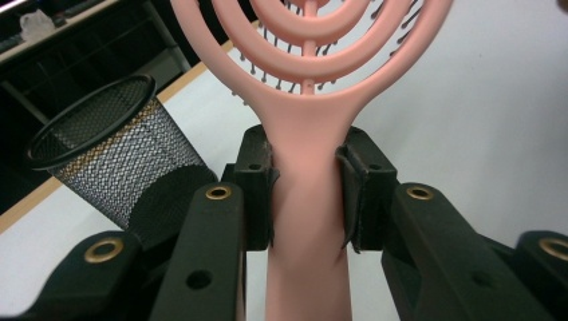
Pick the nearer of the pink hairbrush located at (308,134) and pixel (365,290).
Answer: The pink hairbrush located at (308,134)
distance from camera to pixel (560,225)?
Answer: 13.9 cm
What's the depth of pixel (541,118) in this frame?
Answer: 18.6 cm
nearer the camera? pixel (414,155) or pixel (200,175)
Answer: Pixel (414,155)
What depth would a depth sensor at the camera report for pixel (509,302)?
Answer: 4.3 cm
